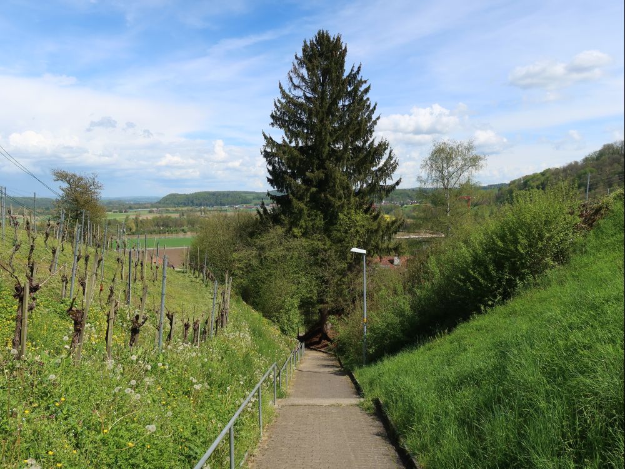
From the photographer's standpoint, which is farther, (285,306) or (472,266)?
(285,306)

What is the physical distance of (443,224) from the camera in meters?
32.4

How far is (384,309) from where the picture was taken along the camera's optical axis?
20.7 metres

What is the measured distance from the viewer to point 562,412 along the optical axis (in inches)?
169

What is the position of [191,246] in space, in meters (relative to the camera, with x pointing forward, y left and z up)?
(46.31, 12.81, -1.22)

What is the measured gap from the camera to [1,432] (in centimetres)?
405

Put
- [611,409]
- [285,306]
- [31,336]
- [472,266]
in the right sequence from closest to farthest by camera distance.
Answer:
[611,409], [31,336], [472,266], [285,306]

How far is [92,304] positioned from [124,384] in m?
6.05

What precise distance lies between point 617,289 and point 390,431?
4.17 meters

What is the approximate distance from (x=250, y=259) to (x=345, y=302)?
24.5 ft

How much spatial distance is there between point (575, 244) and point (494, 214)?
7.17 metres

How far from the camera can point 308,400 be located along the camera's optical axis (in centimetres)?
1053

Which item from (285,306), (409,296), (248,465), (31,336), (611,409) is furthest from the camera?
(285,306)

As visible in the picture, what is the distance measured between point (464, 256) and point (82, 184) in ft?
110

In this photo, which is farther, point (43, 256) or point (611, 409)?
point (43, 256)

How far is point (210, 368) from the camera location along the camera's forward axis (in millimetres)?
8750

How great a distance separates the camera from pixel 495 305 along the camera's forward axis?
12609mm

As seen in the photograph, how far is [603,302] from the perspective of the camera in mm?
6023

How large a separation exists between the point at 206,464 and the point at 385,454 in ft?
9.17

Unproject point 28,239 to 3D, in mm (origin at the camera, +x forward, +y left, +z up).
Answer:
(17078, 11095, -207)

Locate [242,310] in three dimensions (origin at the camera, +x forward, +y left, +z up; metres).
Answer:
(24.92, 4.01, -4.33)

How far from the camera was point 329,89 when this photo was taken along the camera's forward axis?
31.2 meters

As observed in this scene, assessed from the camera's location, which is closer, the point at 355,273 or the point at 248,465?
the point at 248,465
